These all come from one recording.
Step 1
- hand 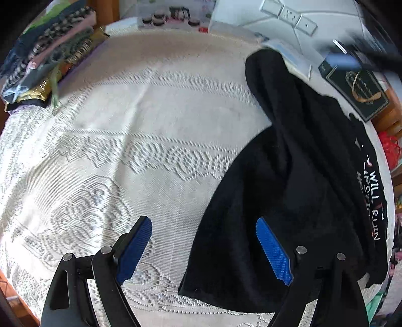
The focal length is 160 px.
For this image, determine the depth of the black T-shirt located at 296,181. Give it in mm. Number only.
167

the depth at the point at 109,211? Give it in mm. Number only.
140

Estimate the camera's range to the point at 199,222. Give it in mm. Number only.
152

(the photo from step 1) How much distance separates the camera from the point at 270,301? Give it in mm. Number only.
117

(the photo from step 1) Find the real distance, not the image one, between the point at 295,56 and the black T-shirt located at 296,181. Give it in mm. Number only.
453

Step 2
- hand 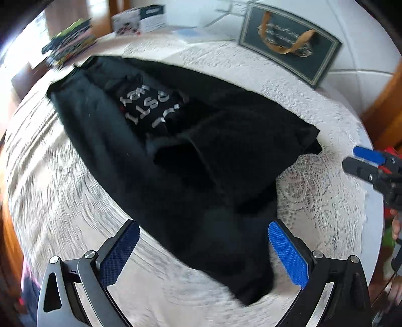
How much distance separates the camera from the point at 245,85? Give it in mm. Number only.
304

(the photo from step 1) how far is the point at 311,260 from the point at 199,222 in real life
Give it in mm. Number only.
113

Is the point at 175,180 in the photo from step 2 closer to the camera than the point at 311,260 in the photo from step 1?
no

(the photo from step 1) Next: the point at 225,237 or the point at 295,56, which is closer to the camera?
point at 225,237

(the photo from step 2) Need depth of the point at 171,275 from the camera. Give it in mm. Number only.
167

